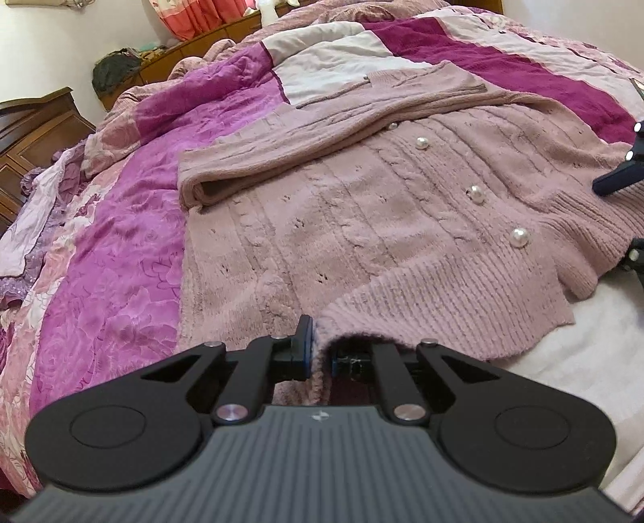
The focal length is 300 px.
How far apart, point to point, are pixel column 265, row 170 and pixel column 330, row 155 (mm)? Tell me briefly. Roughly 67 millimeters.
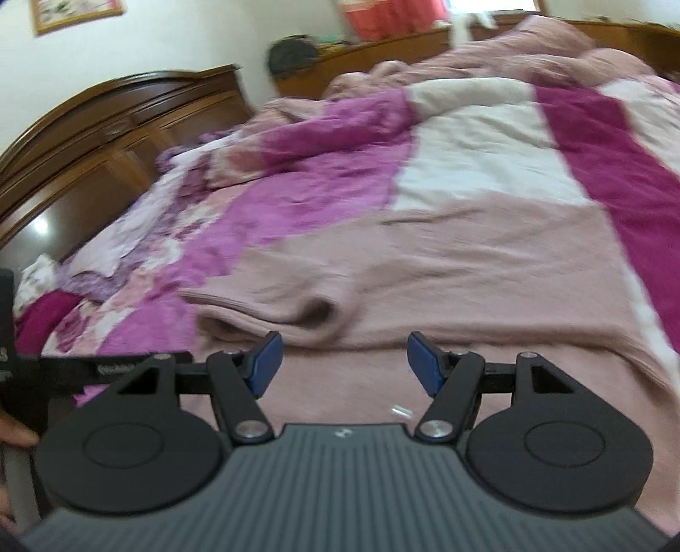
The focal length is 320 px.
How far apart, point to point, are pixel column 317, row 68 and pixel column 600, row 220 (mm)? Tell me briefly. Roughly 2384 millimeters.
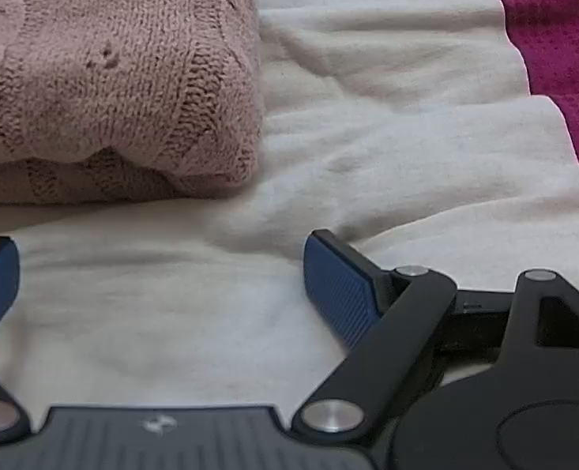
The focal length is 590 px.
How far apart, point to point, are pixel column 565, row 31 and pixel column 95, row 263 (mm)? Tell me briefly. Roughly 201 millimeters.
